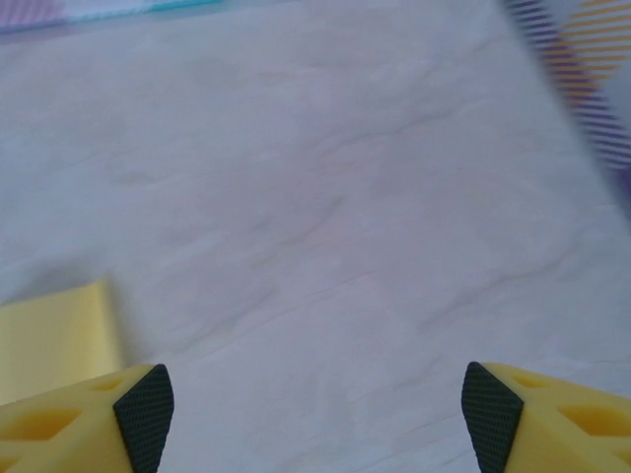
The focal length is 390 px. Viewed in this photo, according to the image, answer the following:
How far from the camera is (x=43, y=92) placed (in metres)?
0.363

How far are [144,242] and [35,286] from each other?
8.7 cm

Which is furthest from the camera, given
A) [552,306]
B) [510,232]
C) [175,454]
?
[510,232]

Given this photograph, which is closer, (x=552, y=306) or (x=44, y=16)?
(x=552, y=306)

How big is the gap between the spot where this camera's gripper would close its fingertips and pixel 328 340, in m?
0.202

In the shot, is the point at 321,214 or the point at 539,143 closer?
the point at 321,214

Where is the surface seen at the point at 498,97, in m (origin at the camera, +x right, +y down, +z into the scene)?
(0.187, -0.140, 0.383)

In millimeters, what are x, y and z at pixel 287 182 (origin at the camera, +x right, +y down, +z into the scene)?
(-20, -48, 338)

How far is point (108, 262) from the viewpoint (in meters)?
0.306

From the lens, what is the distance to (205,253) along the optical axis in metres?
0.311

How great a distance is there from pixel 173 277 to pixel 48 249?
0.104 m

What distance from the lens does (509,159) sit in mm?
356

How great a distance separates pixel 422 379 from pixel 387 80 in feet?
0.921

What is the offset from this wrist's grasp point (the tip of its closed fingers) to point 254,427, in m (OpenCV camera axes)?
(-0.040, 0.096, 0.174)

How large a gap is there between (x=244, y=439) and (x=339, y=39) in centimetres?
37.9

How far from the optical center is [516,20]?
424 mm

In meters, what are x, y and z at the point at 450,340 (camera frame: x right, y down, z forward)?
(0.106, 0.078, 0.294)

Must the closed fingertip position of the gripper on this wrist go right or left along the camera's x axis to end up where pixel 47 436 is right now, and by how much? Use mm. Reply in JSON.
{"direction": "left", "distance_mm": 49}

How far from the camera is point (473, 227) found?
1.081 feet

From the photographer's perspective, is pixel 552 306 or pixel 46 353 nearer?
pixel 46 353

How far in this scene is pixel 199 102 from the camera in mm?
365

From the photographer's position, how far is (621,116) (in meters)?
0.359

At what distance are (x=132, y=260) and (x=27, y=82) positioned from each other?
21.9cm

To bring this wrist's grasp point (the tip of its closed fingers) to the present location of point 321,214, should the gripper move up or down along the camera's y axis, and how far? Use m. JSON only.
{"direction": "up", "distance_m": 0.055}

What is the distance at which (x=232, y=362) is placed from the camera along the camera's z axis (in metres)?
0.282

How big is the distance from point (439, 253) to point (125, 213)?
262 millimetres

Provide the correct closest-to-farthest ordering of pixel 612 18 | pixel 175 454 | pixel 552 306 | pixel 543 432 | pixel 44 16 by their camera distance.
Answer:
pixel 543 432
pixel 175 454
pixel 552 306
pixel 612 18
pixel 44 16
